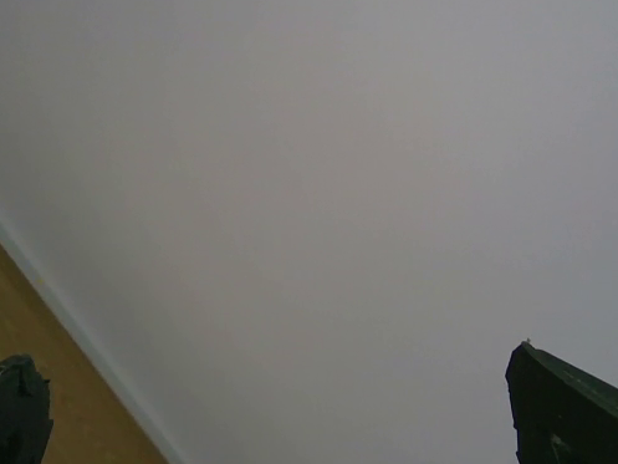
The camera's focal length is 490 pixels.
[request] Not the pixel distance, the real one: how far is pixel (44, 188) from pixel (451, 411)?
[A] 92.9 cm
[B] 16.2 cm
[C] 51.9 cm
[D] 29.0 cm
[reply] C
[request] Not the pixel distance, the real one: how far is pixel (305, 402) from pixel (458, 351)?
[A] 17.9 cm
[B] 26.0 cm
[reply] A
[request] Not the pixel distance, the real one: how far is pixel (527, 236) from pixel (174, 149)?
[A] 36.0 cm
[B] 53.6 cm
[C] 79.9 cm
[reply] A
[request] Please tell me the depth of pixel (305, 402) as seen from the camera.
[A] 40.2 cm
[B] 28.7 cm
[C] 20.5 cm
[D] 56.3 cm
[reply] D
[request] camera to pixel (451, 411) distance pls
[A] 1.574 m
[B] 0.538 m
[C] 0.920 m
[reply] B
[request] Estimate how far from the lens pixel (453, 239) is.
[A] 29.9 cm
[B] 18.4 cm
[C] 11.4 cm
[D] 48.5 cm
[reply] D
